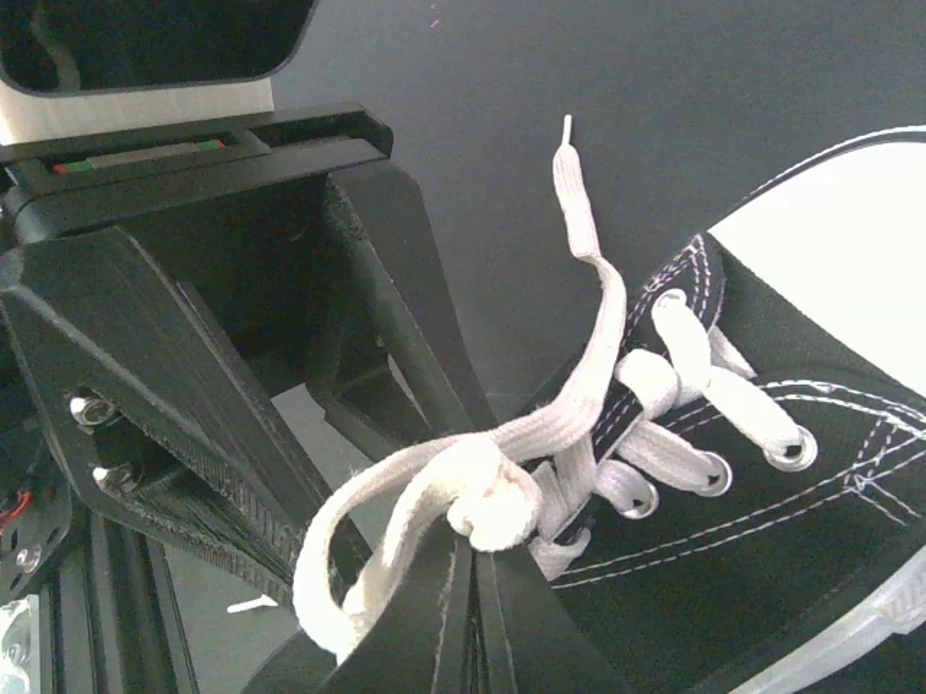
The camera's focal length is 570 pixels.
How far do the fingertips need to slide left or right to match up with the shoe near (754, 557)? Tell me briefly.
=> Just about 5.7cm right.
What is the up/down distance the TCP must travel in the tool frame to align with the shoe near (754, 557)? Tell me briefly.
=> Looks like 1.5cm down.
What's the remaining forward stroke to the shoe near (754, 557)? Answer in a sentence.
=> I'd say 1.2cm.
